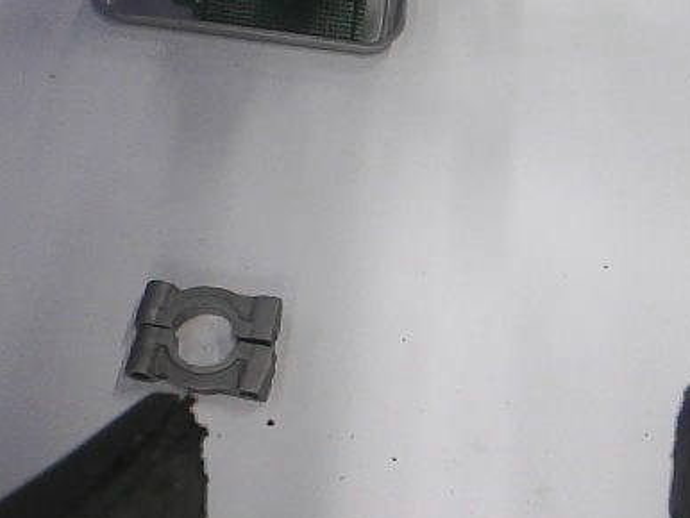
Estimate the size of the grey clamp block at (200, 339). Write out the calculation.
Actual span ≈ 5.3 cm
Endpoints: (137, 329), (274, 351)
Span in the image = √((274 − 137)² + (351 − 329)²) = 139 px
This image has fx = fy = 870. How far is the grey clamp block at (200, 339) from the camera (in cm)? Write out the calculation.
Depth = focal length × actual span ÷ span in the image = 870 × 5.3 ÷ 139 = 33.2 cm
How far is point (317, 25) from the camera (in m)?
0.42
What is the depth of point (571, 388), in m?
0.35
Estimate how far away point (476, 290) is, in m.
0.36
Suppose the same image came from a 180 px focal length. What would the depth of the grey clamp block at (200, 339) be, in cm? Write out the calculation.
Depth = focal length × actual span ÷ span in the image = 180 × 5.3 ÷ 139 = 6.9 cm
